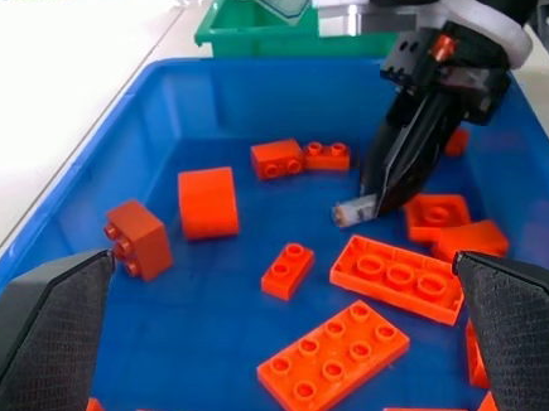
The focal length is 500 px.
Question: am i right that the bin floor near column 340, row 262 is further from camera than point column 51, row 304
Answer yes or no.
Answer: Yes

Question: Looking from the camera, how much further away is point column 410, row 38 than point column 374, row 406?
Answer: Approximately 7.2cm

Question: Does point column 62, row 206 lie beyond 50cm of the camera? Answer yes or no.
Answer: No

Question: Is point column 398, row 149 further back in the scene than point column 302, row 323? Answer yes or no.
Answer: Yes

